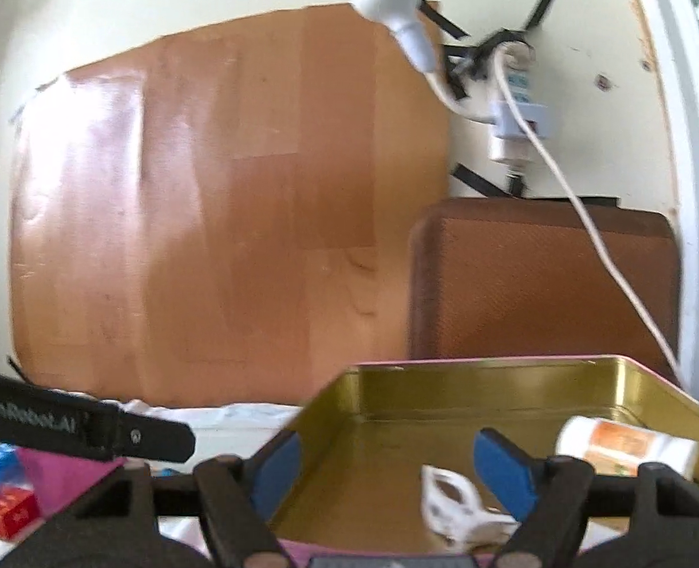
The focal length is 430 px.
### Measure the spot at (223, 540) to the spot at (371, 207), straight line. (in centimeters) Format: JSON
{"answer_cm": 46.2}

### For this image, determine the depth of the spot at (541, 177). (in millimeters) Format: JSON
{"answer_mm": 483}

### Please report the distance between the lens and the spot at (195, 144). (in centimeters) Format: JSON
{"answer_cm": 52.2}

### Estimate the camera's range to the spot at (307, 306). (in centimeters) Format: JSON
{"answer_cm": 52.8}

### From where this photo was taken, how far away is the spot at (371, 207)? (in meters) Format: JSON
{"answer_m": 0.500}

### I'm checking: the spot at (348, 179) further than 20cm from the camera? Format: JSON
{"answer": true}

